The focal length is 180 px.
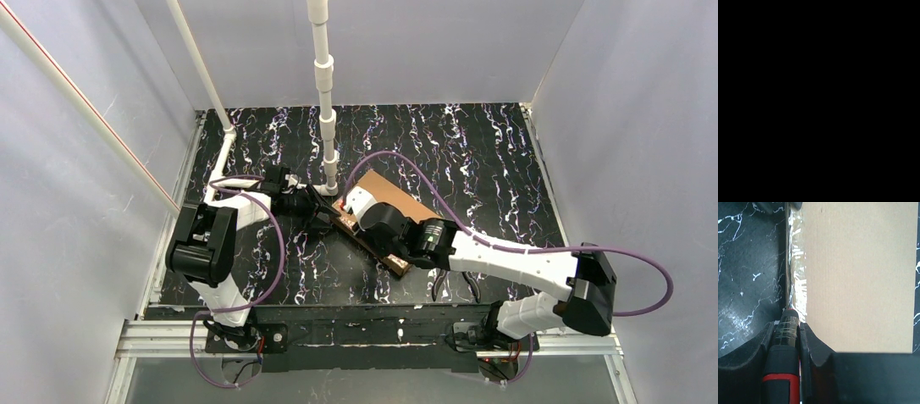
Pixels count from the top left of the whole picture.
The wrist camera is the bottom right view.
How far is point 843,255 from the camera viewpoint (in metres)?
0.28

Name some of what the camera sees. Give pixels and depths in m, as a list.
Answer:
- screwdriver (786, 349): 0.100 m
- express box (862, 273): 0.296 m

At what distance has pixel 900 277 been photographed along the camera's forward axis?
0.33 metres

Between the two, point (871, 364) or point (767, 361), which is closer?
point (871, 364)

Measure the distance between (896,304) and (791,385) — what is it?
0.928 feet

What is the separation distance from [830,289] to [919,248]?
202 mm

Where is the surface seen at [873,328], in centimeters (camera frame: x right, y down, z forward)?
(8.6, 4.1, 30.4)

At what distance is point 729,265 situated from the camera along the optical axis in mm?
260

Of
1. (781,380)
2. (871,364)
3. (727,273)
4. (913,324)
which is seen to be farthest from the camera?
(913,324)

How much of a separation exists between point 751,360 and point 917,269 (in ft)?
1.20

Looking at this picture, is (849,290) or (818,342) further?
(849,290)

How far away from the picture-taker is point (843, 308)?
284 mm

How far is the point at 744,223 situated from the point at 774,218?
4.6 centimetres

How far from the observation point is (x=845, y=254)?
0.939ft

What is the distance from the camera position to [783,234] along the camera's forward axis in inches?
11.05

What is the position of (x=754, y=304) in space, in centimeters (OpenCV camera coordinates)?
(-10.1, 0.2, 27.5)

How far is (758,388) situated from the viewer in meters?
0.08

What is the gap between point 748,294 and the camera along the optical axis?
27.1 centimetres
